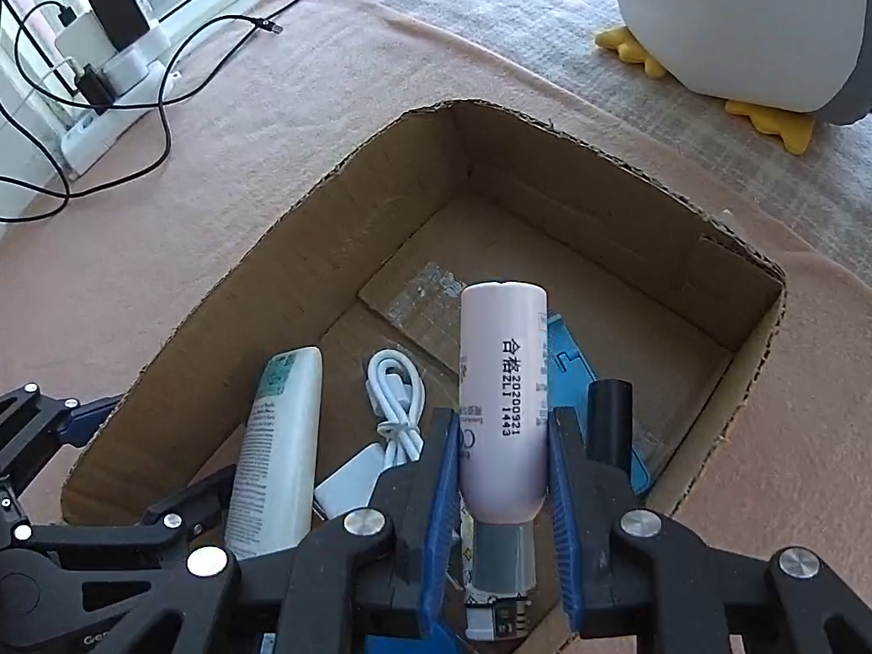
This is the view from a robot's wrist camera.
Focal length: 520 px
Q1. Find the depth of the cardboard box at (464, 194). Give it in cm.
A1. 25.8

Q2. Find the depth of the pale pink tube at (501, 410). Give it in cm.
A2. 11.1

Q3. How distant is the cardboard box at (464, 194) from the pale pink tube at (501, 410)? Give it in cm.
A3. 16.6

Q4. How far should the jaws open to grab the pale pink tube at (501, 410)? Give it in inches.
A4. 0.8

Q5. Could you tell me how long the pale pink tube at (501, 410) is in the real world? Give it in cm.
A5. 5.4

